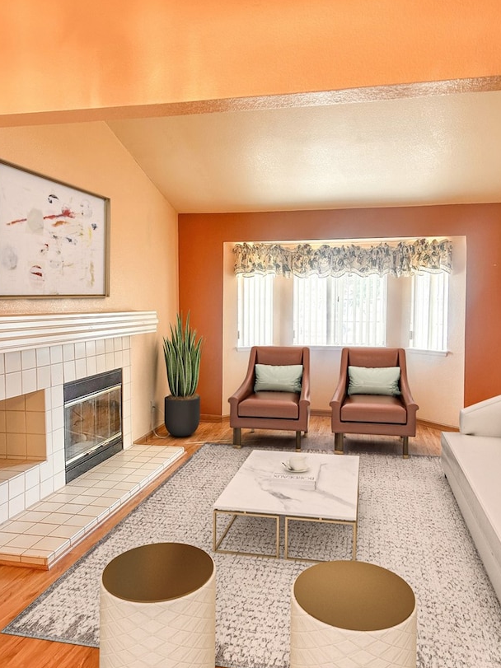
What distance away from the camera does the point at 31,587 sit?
2.62 metres

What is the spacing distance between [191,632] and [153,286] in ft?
13.2

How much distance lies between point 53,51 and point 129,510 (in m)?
2.77

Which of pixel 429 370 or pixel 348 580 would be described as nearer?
pixel 348 580

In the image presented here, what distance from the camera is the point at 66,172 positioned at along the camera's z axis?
12.5 ft

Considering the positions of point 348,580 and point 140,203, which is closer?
point 348,580

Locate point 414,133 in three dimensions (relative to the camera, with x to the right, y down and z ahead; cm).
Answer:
(137, -167, 432)

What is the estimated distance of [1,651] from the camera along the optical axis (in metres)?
2.12

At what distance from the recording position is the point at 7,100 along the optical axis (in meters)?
2.15

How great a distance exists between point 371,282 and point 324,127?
260 cm

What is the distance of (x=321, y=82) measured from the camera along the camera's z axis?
1.88 meters

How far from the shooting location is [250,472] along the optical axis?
3.45 metres

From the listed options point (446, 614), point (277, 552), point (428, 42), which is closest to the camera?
point (428, 42)

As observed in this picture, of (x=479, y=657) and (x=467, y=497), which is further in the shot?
(x=467, y=497)

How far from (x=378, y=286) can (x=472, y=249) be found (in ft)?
4.32

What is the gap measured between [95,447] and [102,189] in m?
2.14

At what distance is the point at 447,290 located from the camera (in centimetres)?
579

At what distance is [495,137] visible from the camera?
14.2 ft

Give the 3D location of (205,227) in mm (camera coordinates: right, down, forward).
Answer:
(-529, -1252, 6125)

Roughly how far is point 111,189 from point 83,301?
1.07m

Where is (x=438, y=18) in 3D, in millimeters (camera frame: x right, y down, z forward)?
(650, -1089, 1790)

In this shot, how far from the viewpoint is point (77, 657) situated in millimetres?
2086

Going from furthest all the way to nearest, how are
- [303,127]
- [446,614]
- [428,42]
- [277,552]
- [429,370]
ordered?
[429,370] → [303,127] → [277,552] → [446,614] → [428,42]
